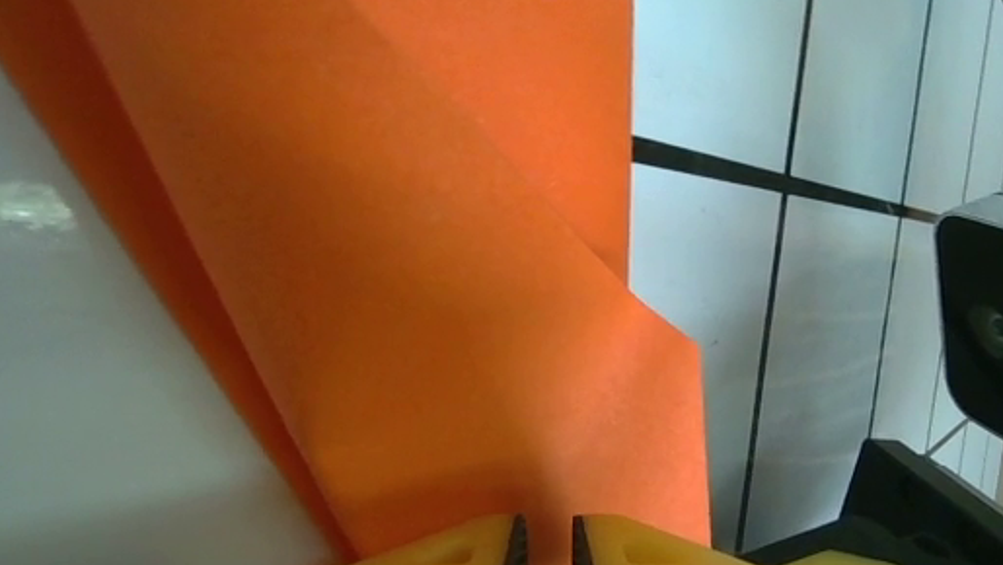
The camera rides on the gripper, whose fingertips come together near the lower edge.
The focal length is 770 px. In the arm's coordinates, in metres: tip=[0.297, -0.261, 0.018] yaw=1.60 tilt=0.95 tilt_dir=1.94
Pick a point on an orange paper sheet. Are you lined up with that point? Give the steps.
Orange paper sheet: pixel (322, 63)
Going straight down, the gripper lands at: (524, 538)
Error right in the picture ≈ -0.025 m
Error up in the picture ≈ 0.057 m
Picture right, in the arm's axes = (cos(yaw), sin(yaw)) = (cos(1.60), sin(1.60)) = (-0.029, 1.000)
Picture up, in the arm's axes = (-sin(yaw), cos(yaw)) = (-1.000, -0.029)
Move = error right × picture right + error up × picture up = -0.025 × (-0.029, 1.000) + 0.057 × (-1.000, -0.029) = (-0.056, -0.027) m
Goal = tip + move = (0.297, -0.261) + (-0.056, -0.027) = (0.241, -0.288) m
Distance to move = √((-0.056)² + (-0.027)²) = 0.062 m
Lined up (within 0.02 m)? 0.062 ≥ 0.02, so no
